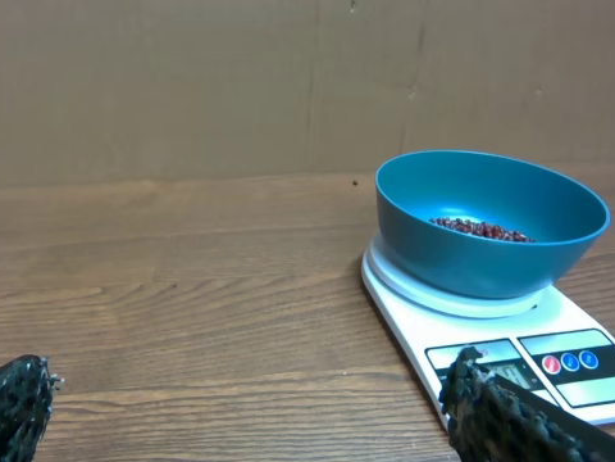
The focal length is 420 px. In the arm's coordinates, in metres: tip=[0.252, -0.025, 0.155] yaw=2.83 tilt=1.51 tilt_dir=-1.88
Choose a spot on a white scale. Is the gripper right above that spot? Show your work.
White scale: at (543, 344)
Where the gripper would land: below the picture
Gap right in the picture: about 0.214 m
Gap up in the picture: about 0.156 m
Picture right, in the arm's axes = (cos(yaw), sin(yaw)) = (cos(2.83), sin(2.83)) = (-0.952, 0.307)
Picture up, in the arm's axes = (-sin(yaw), cos(yaw)) = (-0.307, -0.952)
Move = gap right * picture right + gap up * picture up = 0.214 * (-0.952, 0.307) + 0.156 * (-0.307, -0.952) = (-0.252, -0.083) m
New position = tip + move = (0.252, -0.025) + (-0.252, -0.083) = (0.000, -0.108) m
Length of the move = sqrt((-0.252)^2 + (-0.083)^2) = 0.265 m
Lined up (within 0.02 m)? 0.265 >= 0.02, so no
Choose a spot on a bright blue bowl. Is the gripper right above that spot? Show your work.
Bright blue bowl: at (481, 186)
Where the gripper would land: below the picture
Gap right in the picture: about 0.224 m
Gap up in the picture: about 0.310 m
Picture right, in the arm's axes = (cos(yaw), sin(yaw)) = (cos(2.83), sin(2.83)) = (-0.952, 0.307)
Picture up, in the arm's axes = (-sin(yaw), cos(yaw)) = (-0.307, -0.952)
Move = gap right * picture right + gap up * picture up = 0.224 * (-0.952, 0.307) + 0.310 * (-0.307, -0.952) = (-0.308, -0.226) m
New position = tip + move = (0.252, -0.025) + (-0.308, -0.226) = (-0.056, -0.251) m
Length of the move = sqrt((-0.308)^2 + (-0.226)^2) = 0.382 m
Lined up (within 0.02 m)? 0.382 >= 0.02, so no
